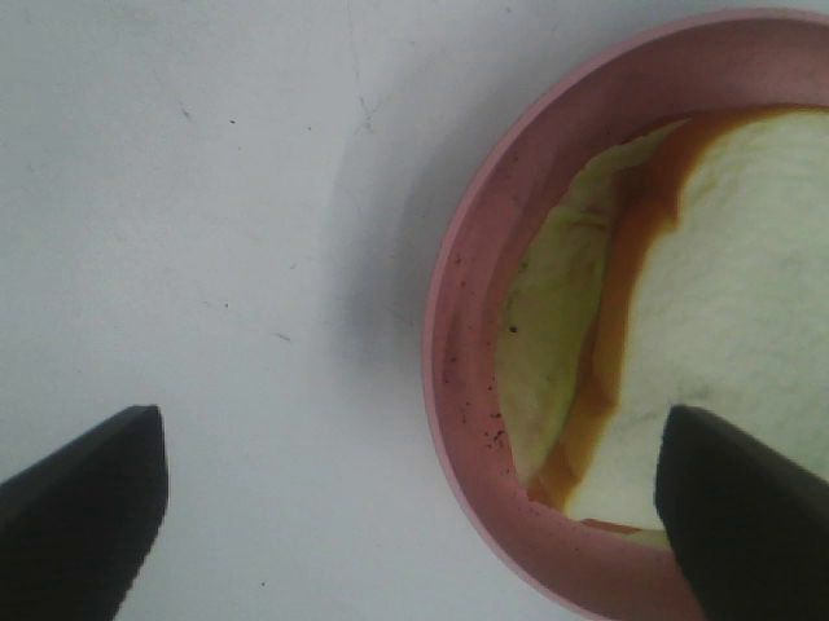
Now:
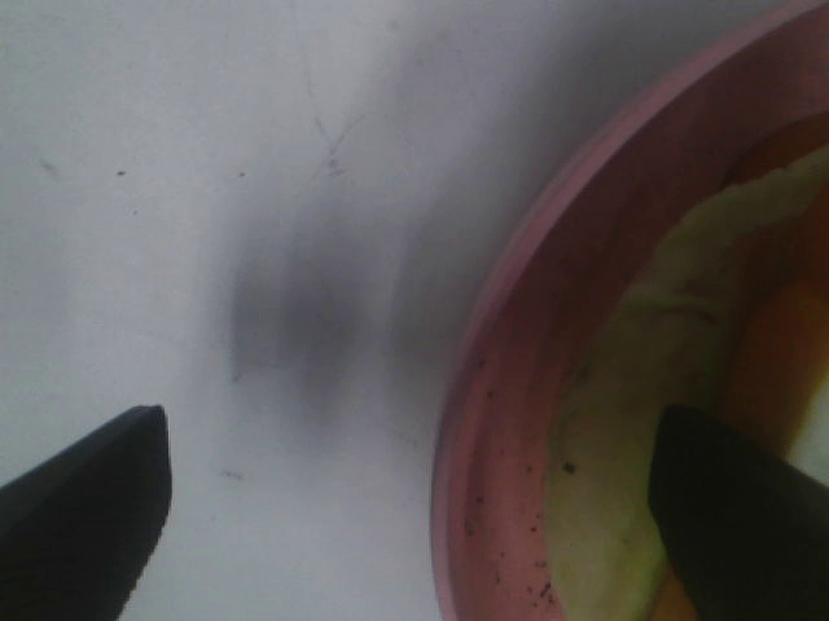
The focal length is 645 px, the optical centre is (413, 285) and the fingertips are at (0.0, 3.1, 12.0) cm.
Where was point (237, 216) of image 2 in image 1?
[304, 156]
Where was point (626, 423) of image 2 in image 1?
[549, 298]
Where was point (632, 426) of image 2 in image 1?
[554, 299]
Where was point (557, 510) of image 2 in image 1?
[505, 358]
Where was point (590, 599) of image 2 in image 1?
[525, 421]
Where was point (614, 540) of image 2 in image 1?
[541, 378]
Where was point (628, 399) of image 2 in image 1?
[551, 281]
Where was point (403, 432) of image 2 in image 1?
[404, 315]
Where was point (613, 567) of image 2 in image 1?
[541, 397]
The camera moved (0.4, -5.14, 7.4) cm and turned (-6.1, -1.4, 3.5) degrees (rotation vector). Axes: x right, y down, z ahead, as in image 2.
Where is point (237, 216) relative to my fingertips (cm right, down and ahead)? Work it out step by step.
Same point in image 1: (304, 156)
Lens distortion: small
Without the rotation = (304, 156) rotated by (6.1, 1.4, -3.5) degrees = (307, 90)
Parallax in y = 90 - 216 = -126 px
Pixels from centre = 90 - 285 = -195 px
Depth = (focal length * move down - pixels from centre * move ahead) / parallax = (645 * (-5.14) - (-195) * 7.4) / (-126) = (-3315.3 - (-1443)) / (-126) = -1872.3 / (-126) = 14.9 cm
Right of the camera = (x - centre x) * depth / focal length = (237 - 413) * 14.9 / 645 = -4.1 cm
Down from the camera = (y - centre y) * depth / focal length = (216 - 285) * 14.9 / 645 = -1.6 cm
Offset = (right, down, depth) - fingertips = (-4.1, -1.6, 14.9) - (0.0, 3.1, 12.0) = (-4.1, -4.7, 2.9) cm
Is that point where the fingertips would close? no
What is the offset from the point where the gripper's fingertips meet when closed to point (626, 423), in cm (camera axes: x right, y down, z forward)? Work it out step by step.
Same point in image 1: (549, 298)
Lens distortion: small
Without the rotation = (549, 298) rotated by (6.1, 1.4, -3.5) degrees = (565, 220)
Parallax in y = 220 - 423 = -203 px
Pixels from centre = 220 - 285 = -65 px
Depth = (focal length * move down - pixels from centre * move ahead) / parallax = (645 * (-5.14) - (-65) * 7.4) / (-203) = (-3315.3 - (-481)) / (-203) = -2834.3 / (-203) = 14.0 cm
Right of the camera = (x - centre x) * depth / focal length = (626 - 413) * 14.0 / 645 = 4.6 cm
Down from the camera = (y - centre y) * depth / focal length = (423 - 285) * 14.0 / 645 = 3.0 cm
Offset = (right, down, depth) - fingertips = (4.6, 3.0, 14.0) - (0.0, 3.1, 12.0) = (4.6, -0.1, 2.0) cm
Is that point where the fingertips would close? no
